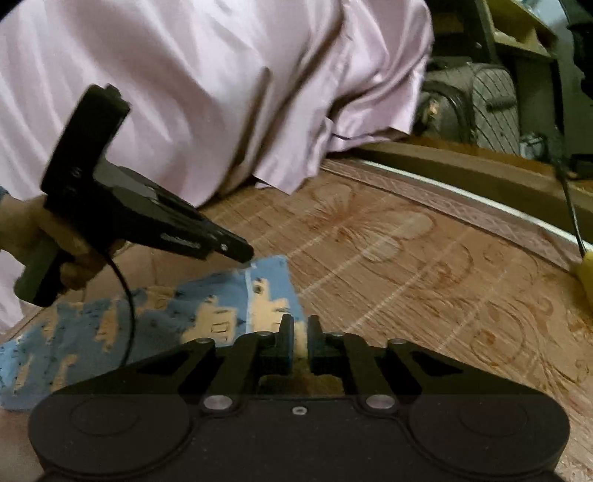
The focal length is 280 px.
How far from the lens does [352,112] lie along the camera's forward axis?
17.74 inches

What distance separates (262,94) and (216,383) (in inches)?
14.93

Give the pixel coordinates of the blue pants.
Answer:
(222, 315)

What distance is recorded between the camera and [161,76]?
317 millimetres

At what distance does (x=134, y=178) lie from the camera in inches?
8.11

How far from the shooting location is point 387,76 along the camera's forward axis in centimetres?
41.9

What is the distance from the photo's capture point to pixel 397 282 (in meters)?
0.23

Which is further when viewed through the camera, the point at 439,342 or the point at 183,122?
the point at 183,122

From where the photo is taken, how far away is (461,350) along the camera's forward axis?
0.16 metres

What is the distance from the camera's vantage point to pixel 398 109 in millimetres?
374

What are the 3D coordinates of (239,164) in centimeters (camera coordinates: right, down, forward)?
(-10.3, -15.2, 43.1)

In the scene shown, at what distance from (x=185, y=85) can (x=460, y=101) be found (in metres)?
0.42

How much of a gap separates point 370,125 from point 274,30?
221 millimetres

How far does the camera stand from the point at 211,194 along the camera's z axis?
17.74 inches

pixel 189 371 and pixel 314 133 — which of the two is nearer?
pixel 189 371

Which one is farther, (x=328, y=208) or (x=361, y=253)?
(x=328, y=208)

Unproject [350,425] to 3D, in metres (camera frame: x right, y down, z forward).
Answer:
(0.010, 0.034, 0.049)

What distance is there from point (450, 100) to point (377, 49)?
17.2cm
